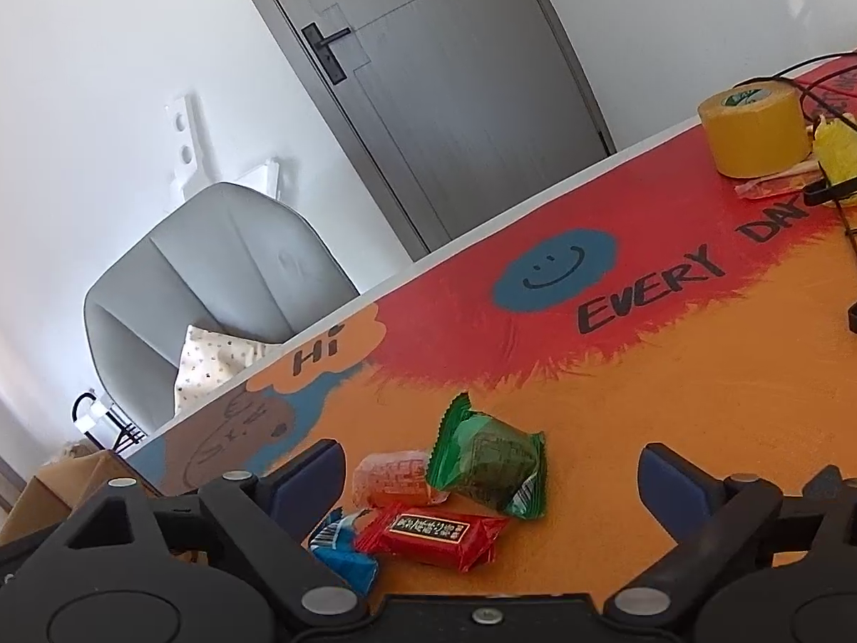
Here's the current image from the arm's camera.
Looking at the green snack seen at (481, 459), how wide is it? About 3.5 cm.
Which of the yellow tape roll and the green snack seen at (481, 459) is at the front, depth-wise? The green snack.
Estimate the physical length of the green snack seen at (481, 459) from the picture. About 5.0 cm.
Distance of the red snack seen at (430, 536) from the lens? About 20.7 cm.
